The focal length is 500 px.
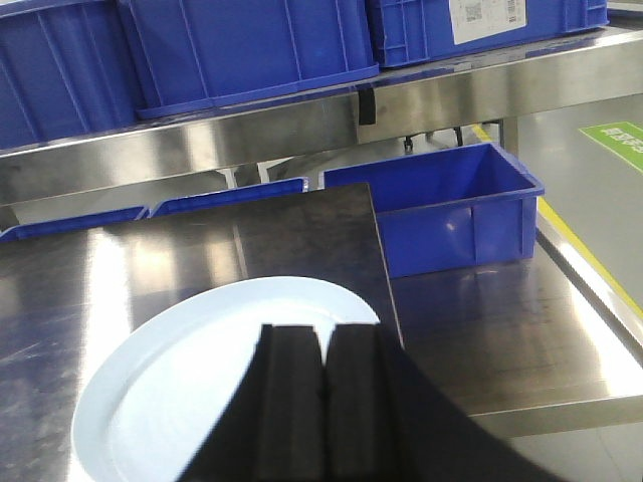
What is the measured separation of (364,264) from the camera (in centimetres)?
42.2

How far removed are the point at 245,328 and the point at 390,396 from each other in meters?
0.287

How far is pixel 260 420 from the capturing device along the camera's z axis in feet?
0.273

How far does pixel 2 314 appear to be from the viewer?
0.455 meters

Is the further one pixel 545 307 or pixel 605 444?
pixel 605 444

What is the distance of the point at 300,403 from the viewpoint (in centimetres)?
8.7

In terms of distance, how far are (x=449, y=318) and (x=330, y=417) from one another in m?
0.993

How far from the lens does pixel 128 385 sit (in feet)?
1.076

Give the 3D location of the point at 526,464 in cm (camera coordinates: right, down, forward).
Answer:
(2.8, 3.3, 6.8)

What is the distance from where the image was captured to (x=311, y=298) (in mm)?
369

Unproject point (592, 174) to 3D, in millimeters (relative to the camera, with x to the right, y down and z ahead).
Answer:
(1178, -219, 2194)

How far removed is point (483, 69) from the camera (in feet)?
1.769

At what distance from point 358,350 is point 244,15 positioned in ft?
2.290

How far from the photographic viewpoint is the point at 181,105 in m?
0.753

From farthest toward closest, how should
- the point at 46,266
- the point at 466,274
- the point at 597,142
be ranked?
the point at 597,142 > the point at 466,274 > the point at 46,266

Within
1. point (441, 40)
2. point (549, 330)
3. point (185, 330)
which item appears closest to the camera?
point (185, 330)

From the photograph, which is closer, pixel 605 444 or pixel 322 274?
pixel 322 274

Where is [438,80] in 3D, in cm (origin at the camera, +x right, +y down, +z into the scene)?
(12.7, -15.7, 54.5)

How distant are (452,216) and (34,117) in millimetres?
819

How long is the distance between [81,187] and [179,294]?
271mm

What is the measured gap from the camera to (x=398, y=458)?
77 mm

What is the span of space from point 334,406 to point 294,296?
29.0 cm

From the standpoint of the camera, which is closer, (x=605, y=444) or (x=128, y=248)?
(x=128, y=248)
